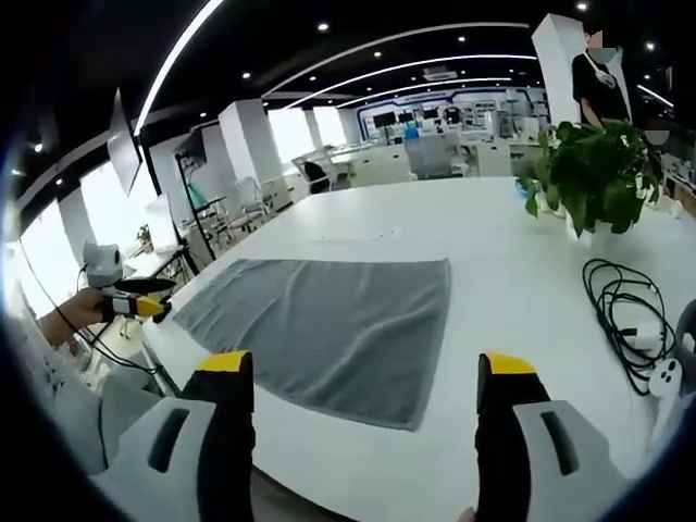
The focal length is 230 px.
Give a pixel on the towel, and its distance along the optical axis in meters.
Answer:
(326,326), 0.382 meters

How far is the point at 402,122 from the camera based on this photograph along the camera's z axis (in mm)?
5277

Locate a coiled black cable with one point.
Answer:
[620, 310]

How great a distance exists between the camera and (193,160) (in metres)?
1.527

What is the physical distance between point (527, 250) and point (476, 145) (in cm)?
234.0

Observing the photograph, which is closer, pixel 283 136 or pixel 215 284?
pixel 215 284

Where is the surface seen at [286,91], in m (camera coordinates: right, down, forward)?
(-1.853, -4.057, 4.498)

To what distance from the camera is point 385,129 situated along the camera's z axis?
5268 millimetres

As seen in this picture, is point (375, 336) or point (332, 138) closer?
point (375, 336)

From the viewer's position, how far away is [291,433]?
219 mm

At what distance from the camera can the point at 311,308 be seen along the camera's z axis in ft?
1.420

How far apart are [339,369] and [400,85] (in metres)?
7.317

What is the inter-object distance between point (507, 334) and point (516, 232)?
330 mm

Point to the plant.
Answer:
(593, 169)

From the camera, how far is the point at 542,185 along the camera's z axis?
0.405 m

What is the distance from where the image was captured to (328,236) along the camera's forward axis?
731 mm

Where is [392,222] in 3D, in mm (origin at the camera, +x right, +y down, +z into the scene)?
(96, -99, 704)

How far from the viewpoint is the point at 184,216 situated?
142.70 inches

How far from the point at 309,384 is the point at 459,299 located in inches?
10.81

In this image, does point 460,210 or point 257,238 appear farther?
point 257,238
